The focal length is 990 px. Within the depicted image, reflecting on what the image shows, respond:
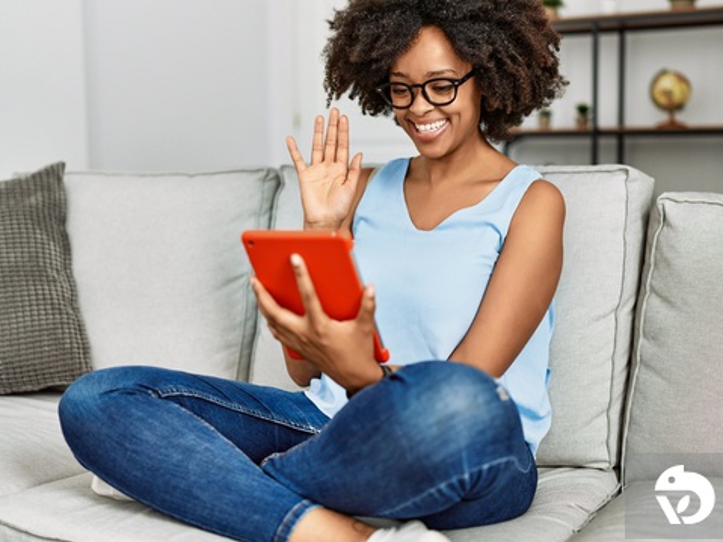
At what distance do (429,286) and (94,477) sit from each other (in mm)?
536

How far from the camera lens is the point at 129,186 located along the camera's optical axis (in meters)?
2.10

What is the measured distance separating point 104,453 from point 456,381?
49cm

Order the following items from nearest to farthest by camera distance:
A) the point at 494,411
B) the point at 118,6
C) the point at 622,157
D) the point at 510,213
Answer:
the point at 494,411 < the point at 510,213 < the point at 118,6 < the point at 622,157

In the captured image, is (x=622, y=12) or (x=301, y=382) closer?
(x=301, y=382)

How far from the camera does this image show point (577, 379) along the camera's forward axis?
1.56m

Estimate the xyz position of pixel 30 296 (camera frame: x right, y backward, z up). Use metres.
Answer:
(-0.65, -1.95, -0.05)

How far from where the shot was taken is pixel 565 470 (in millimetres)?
1559

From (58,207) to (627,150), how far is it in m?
2.94

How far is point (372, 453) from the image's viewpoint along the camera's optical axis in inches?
44.6

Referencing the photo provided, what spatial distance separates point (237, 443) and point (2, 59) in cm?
188

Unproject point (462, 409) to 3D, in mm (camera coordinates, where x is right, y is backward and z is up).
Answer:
(112, -1090, -153)

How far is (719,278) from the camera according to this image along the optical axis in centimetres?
148

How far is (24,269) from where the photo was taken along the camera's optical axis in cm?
197

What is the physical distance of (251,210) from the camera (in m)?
1.98

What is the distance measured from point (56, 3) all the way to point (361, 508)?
7.67 feet

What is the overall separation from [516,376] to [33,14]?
2.13 metres

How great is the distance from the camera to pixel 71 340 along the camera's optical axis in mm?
1975

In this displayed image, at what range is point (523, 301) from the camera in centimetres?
132

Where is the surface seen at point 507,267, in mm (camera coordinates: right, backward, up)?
(199, -1338, 4)

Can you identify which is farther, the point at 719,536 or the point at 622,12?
the point at 622,12

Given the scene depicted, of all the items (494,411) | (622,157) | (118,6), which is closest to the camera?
(494,411)
